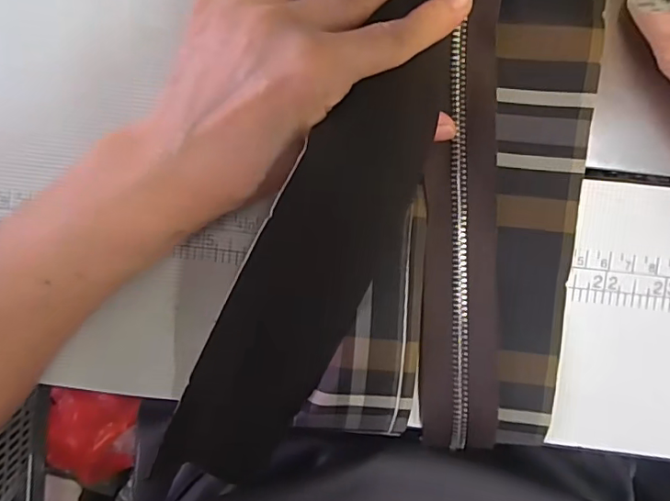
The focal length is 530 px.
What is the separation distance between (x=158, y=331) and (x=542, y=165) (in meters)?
0.186

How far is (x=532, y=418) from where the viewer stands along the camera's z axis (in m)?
0.232

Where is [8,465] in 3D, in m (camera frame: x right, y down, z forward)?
(-0.278, 0.184, 0.451)

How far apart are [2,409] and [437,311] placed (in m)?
0.188

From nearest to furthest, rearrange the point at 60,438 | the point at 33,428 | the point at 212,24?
the point at 212,24, the point at 33,428, the point at 60,438

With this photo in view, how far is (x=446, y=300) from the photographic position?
9.03 inches

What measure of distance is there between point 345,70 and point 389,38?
2.3 centimetres

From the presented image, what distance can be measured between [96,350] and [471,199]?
7.22 inches

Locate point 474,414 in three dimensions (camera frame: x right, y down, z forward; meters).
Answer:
(0.061, 0.072, 0.231)

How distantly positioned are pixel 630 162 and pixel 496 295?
0.267 ft

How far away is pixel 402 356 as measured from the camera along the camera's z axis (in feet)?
0.750

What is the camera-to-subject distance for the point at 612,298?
23.0 centimetres

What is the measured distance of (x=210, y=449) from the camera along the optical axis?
0.262 metres

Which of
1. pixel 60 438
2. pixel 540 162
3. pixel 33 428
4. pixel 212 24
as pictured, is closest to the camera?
pixel 212 24

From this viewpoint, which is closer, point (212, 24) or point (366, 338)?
point (212, 24)

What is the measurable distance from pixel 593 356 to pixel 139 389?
8.12 inches

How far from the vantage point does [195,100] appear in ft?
0.628

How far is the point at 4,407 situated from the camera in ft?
0.721

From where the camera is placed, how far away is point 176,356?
24.3 centimetres

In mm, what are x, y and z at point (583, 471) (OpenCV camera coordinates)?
(174, 155, 372)

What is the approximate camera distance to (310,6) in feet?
0.630

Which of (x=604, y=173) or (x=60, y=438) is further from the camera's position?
(x=60, y=438)

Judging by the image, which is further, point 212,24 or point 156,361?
point 156,361
